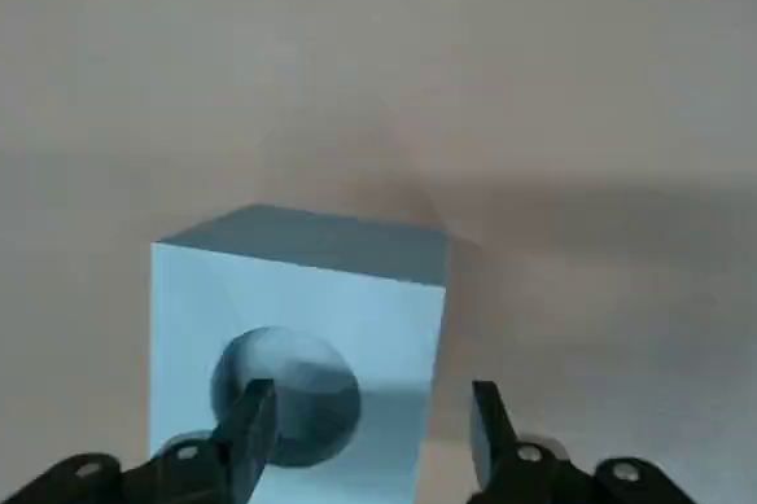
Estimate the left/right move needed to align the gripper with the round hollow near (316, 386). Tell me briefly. 2.0 cm left or so.
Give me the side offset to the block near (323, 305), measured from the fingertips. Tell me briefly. Probably 1.5 cm left.
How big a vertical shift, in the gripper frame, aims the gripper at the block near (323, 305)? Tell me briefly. That's 3.1 cm up, gripper frame.
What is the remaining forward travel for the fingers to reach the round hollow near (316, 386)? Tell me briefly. I'd say 1.0 cm.
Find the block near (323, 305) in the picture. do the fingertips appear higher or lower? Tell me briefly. The fingertips are lower in the picture.
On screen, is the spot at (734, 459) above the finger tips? No.
